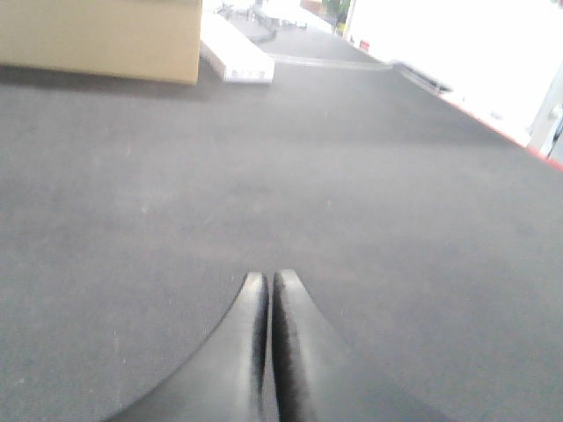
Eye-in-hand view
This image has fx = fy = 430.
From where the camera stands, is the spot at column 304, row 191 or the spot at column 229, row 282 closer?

spot at column 229, row 282

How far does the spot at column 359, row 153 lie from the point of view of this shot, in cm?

87.2

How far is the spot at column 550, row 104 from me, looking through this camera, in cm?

104.8

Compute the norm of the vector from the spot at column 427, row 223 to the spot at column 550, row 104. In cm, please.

62.1

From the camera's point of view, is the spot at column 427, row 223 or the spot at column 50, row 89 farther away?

spot at column 50, row 89

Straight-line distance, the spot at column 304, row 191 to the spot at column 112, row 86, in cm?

53.3

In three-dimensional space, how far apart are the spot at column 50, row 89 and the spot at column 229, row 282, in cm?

64.7

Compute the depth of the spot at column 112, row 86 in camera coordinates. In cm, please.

96.1

